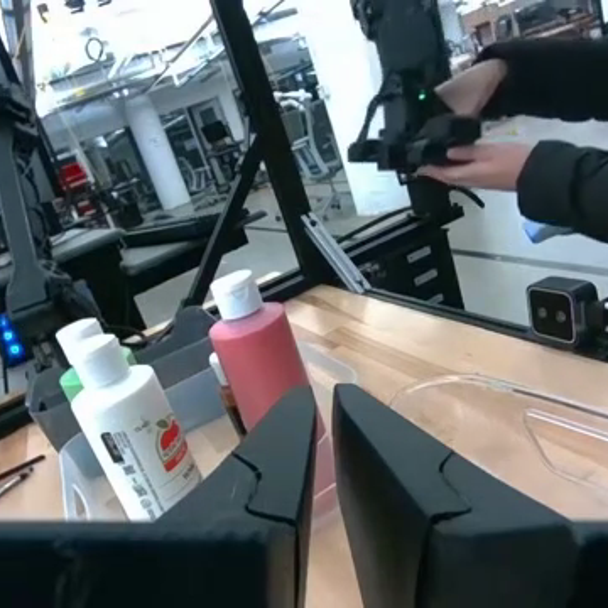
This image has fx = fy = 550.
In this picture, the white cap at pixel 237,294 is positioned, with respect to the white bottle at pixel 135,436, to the right.
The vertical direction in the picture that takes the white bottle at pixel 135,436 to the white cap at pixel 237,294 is up.
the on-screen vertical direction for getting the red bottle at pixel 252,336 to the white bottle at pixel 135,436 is down
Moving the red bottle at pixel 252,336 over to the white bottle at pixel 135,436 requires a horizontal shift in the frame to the left.
